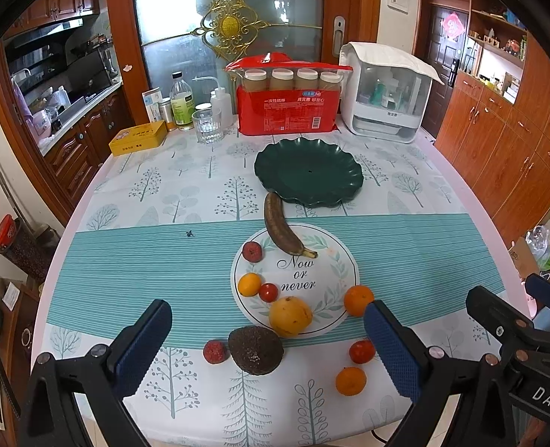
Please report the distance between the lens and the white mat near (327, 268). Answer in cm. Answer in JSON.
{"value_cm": 36.0}

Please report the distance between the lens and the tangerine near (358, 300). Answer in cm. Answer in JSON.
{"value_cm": 29.0}

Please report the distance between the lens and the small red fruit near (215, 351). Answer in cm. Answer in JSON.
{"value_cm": 24.8}

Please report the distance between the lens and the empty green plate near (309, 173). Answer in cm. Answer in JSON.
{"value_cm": 50.6}

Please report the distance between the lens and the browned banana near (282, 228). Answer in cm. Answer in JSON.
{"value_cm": 36.8}

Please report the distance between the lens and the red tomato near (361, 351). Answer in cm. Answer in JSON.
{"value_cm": 24.9}

